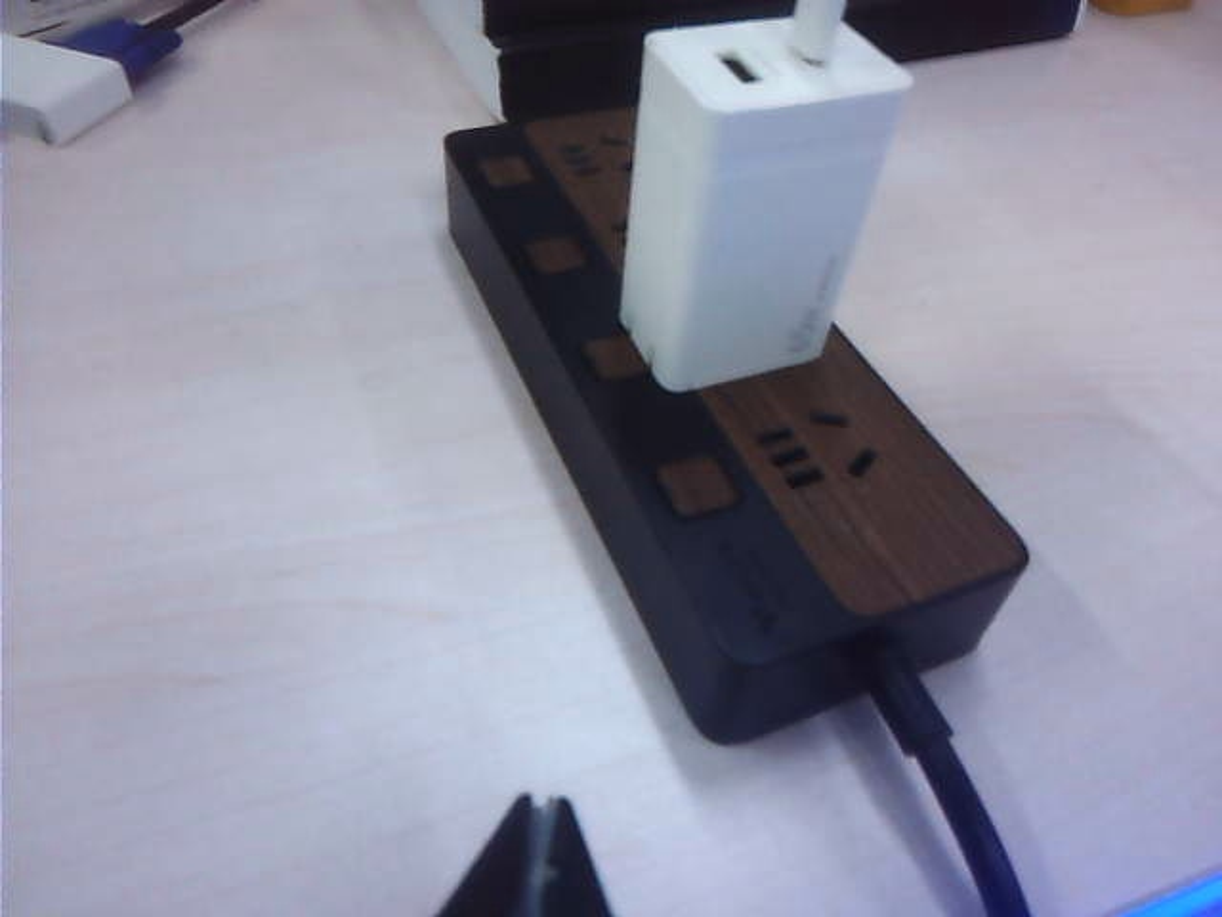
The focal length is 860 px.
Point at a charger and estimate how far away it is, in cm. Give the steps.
Position in the image: (755, 213)
Edges: (631, 183), (867, 208)
Apparent size = sqrt((867 - 631)^2 + (208 - 183)^2) = 237 px
True size: about 4.9 cm
Distance from the camera = focal length * true size / apparent size = 860 * 4.9 / 237 = 17.8 cm
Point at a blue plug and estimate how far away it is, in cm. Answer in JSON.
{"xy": [130, 44], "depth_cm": 33.1}
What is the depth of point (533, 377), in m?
0.23
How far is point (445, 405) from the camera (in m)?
0.23
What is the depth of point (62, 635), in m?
0.18
